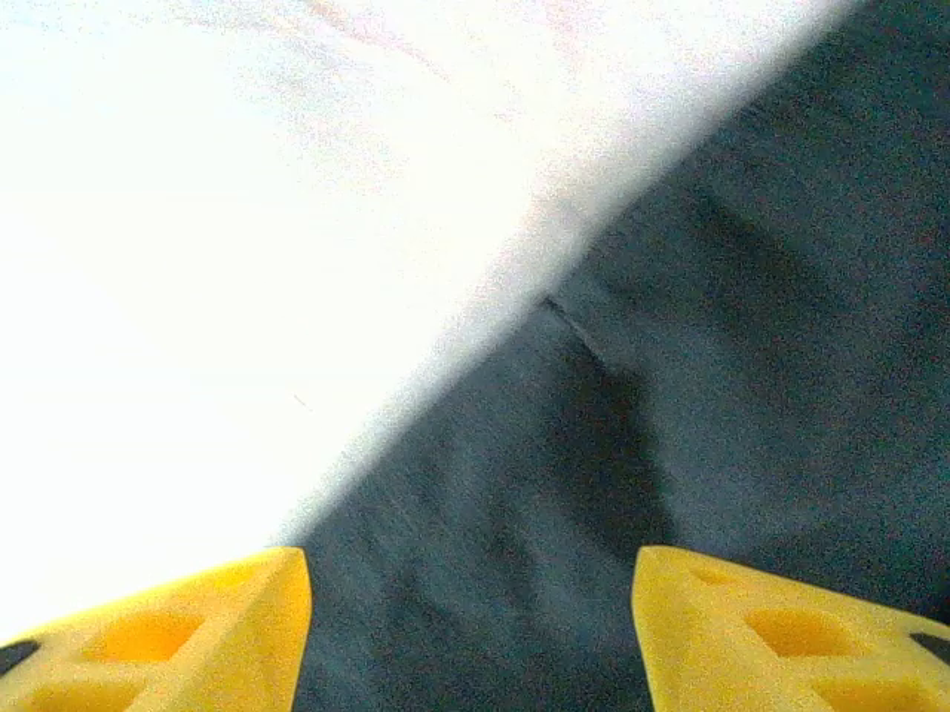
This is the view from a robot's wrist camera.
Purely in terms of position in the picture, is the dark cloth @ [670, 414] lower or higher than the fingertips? higher
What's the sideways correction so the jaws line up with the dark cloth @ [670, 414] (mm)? 59 millimeters to the right
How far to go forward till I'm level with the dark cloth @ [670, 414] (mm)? 77 millimeters
